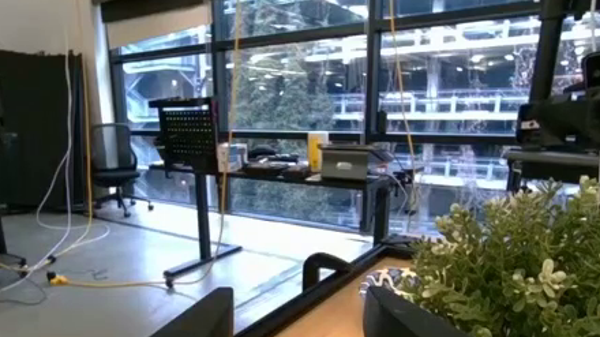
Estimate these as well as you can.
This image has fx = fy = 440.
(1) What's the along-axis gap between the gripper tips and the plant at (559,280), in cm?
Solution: Something like 11.1cm.
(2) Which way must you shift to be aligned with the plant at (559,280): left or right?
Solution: Right, that's it.
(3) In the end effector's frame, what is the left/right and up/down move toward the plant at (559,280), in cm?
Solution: Move the gripper 14.6cm right and 4.7cm down.
